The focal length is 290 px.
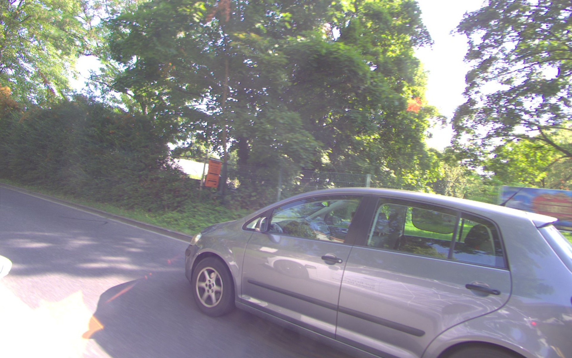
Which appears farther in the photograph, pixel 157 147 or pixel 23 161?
pixel 23 161

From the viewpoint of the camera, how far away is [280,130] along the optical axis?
813 cm

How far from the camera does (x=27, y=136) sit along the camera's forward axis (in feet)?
44.3

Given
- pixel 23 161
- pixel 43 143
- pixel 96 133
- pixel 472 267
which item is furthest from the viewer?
pixel 23 161

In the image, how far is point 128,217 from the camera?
28.9ft

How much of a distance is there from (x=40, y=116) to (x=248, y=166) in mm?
9224

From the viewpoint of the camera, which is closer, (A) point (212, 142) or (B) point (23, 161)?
(A) point (212, 142)

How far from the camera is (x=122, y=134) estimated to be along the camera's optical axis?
1010 cm

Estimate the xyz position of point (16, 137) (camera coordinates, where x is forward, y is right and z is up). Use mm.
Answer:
(13970, -12869, 2243)

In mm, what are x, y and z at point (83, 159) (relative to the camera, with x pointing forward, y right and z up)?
(11126, -7724, 993)

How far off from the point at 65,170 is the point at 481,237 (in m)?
13.8

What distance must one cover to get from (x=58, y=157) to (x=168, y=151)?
14.8 ft

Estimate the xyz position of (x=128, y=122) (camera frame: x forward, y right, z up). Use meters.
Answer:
(10.36, -5.58, 2.19)

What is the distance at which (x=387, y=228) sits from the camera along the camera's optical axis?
266 centimetres

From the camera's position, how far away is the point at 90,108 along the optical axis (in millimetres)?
11272

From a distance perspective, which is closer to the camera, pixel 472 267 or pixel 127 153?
pixel 472 267

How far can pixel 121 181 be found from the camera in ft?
32.5

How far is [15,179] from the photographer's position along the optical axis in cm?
1405

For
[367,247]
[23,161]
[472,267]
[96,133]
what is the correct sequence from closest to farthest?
[472,267] < [367,247] < [96,133] < [23,161]

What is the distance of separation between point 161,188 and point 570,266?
948cm

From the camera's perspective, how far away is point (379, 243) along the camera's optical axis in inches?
107

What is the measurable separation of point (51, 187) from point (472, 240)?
14.6 m

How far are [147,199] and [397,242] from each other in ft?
29.3
